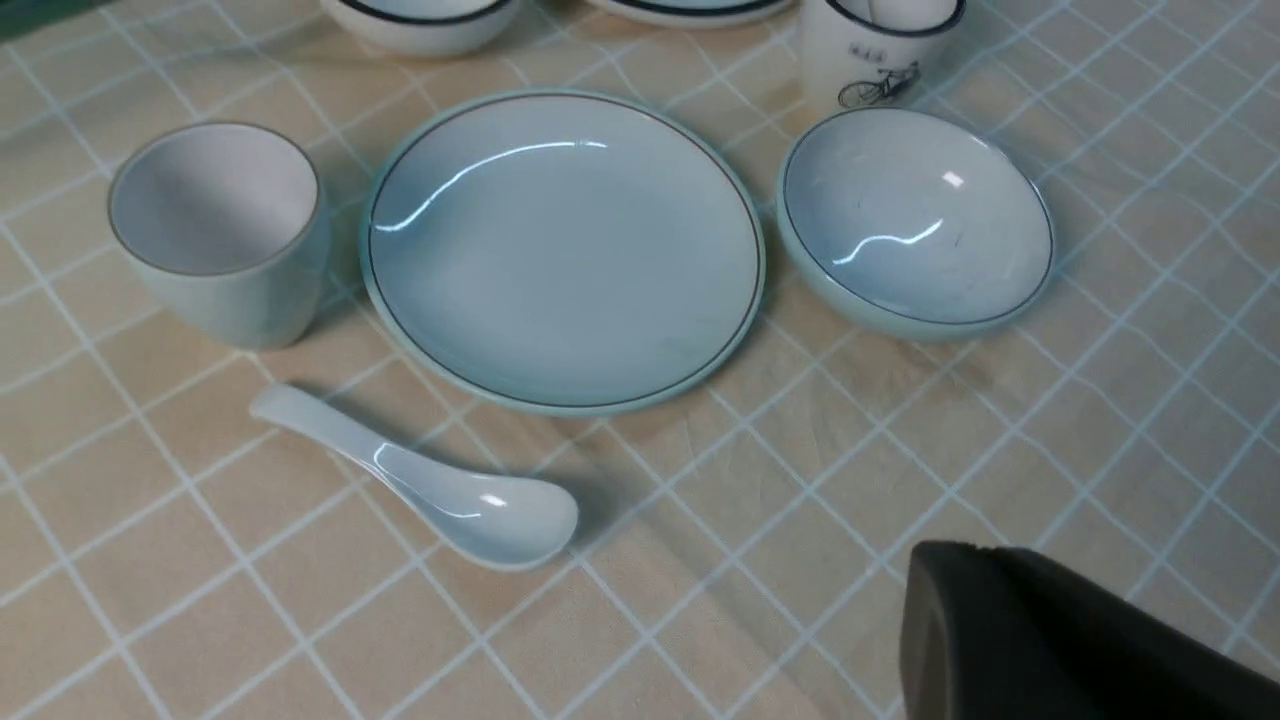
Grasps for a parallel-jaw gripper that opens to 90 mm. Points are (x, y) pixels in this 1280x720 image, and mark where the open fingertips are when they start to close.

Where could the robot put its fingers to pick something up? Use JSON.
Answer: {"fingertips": [[110, 285], [354, 213]]}

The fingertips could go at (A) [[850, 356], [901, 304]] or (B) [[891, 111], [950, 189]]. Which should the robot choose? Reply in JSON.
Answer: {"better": "A", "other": "off_balance"}

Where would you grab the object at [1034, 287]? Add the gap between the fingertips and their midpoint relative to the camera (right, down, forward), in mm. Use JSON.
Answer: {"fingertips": [[780, 144], [844, 226]], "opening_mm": 57, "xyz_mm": [84, -93, 451]}

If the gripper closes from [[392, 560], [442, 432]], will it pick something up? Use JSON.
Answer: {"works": true}

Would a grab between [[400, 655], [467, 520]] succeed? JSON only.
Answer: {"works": false, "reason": "slips"}

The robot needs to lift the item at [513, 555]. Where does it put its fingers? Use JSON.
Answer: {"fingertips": [[380, 537], [436, 438]]}

